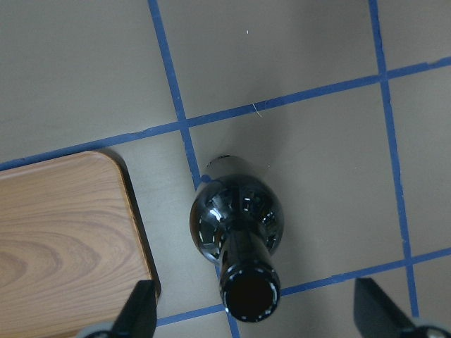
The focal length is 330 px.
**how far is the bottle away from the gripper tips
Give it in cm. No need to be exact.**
6 centimetres.

